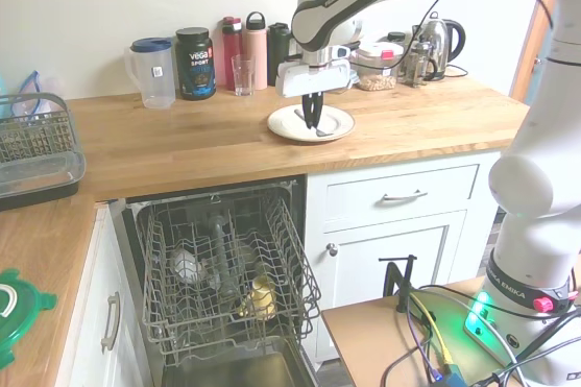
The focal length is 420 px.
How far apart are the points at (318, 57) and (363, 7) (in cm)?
22.6
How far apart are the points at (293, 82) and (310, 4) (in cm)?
20.7
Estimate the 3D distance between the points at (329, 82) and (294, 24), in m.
0.228
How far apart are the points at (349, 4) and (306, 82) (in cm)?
26.7
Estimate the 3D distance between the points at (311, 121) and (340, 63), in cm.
15.7
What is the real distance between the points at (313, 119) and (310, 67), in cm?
13.8
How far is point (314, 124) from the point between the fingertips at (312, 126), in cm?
1.2
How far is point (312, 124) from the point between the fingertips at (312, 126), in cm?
1.7
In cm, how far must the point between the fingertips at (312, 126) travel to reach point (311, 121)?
2.5
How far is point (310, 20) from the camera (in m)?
0.797
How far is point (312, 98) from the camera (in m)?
1.015
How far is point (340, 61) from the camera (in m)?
0.993
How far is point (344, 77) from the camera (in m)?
1.028
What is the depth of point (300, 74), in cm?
96.9
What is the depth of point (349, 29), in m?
0.831
